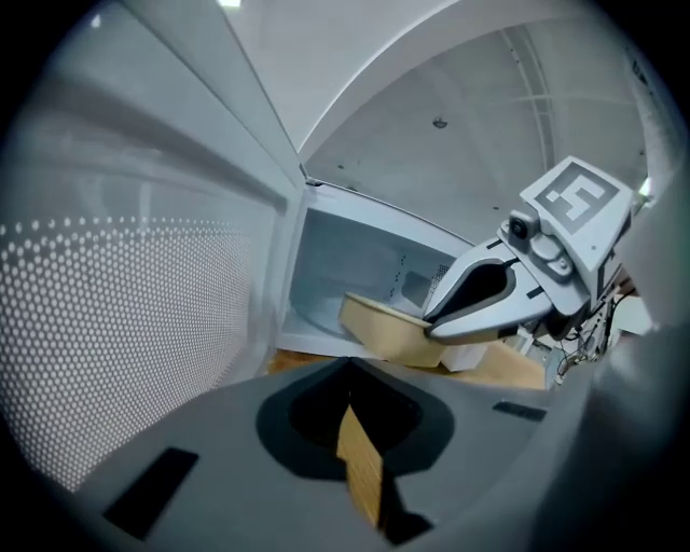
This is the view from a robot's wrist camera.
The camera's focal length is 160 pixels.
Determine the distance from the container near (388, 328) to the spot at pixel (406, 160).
4516 mm
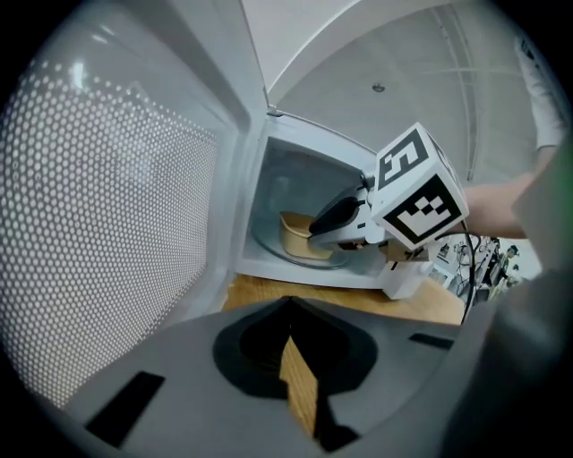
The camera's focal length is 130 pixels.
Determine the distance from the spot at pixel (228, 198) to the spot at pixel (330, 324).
122 mm
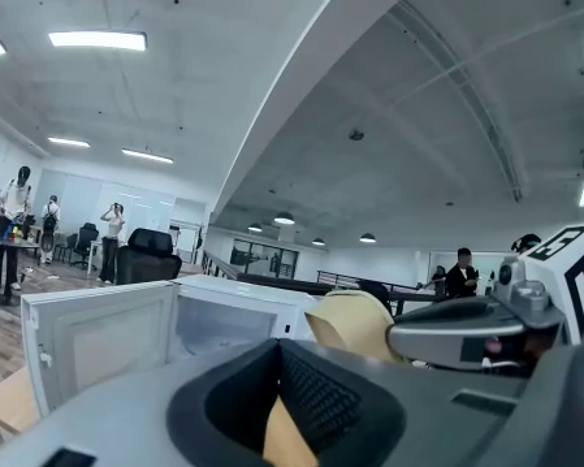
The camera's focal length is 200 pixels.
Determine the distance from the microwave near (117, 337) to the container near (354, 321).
404 mm
